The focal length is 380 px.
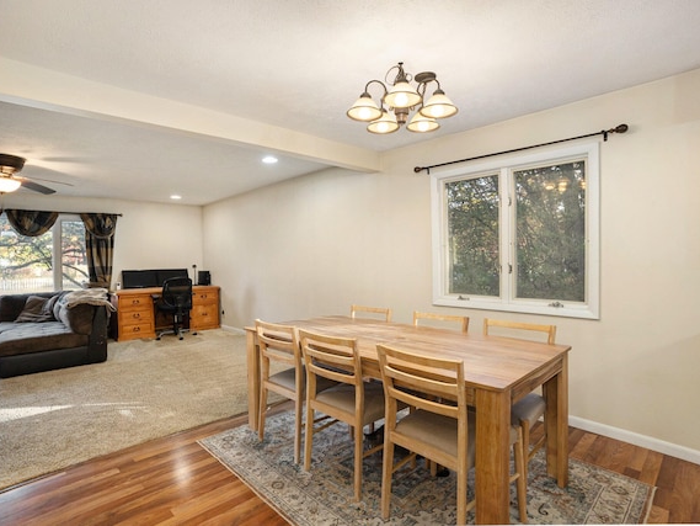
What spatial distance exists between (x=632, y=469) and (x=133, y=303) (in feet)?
20.7

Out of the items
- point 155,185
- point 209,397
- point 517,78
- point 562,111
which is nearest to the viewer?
point 517,78

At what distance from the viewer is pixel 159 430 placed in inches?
110

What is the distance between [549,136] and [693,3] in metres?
1.23

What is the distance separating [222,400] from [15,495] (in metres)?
1.53

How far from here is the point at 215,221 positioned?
275 inches

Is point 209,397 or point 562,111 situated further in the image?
point 209,397

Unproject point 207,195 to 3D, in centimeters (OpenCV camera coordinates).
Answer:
(-238, -112, 618)

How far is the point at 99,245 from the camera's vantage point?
6.14 metres

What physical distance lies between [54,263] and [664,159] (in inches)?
301

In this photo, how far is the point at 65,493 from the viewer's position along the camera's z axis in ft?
6.69

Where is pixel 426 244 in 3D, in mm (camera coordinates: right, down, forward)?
(738, -178, 3699)

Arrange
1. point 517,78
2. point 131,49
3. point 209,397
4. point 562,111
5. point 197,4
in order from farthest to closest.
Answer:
point 209,397 → point 562,111 → point 517,78 → point 131,49 → point 197,4

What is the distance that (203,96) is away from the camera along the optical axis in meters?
2.58

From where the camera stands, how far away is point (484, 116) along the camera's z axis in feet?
10.1

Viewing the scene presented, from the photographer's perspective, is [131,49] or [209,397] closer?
[131,49]

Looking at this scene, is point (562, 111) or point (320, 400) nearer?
point (320, 400)

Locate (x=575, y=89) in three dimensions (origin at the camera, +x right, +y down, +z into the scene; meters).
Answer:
(1.52, -1.18, 2.61)

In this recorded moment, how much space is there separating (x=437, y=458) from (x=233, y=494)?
1159 mm

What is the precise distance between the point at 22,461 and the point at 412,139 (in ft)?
12.7

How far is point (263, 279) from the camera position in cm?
582

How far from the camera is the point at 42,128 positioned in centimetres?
305

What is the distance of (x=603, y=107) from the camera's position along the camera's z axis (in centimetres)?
272
